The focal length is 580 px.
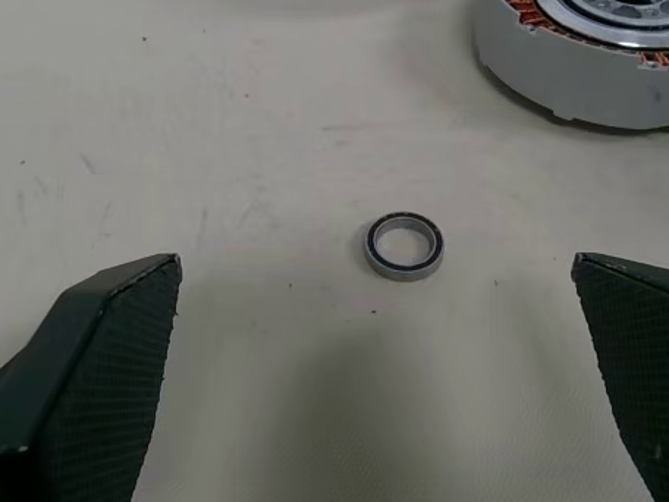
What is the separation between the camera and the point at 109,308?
0.07 meters

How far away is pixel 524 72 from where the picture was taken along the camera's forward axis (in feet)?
0.56

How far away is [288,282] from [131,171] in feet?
0.20

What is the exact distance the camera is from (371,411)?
12.2 centimetres

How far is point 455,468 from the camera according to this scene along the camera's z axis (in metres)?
0.11

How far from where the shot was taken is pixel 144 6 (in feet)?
0.73

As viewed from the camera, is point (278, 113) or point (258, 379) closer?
point (258, 379)

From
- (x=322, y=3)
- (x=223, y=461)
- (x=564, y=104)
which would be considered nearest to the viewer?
(x=223, y=461)

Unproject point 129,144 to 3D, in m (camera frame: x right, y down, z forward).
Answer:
(-0.062, -0.032, 0.174)

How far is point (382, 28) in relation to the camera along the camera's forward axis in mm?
209

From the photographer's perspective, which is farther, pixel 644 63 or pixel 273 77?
pixel 273 77

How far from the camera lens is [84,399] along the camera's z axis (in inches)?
2.54

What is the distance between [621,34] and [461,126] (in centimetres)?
5.2

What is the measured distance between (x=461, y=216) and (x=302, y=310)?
0.05 metres

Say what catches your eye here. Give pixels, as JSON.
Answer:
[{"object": "tiny loose ring", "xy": [405, 245]}]

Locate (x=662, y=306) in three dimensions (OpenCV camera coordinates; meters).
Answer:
(0.044, 0.007, 0.078)

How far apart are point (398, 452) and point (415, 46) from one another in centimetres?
14.3

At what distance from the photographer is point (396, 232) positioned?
0.15 m
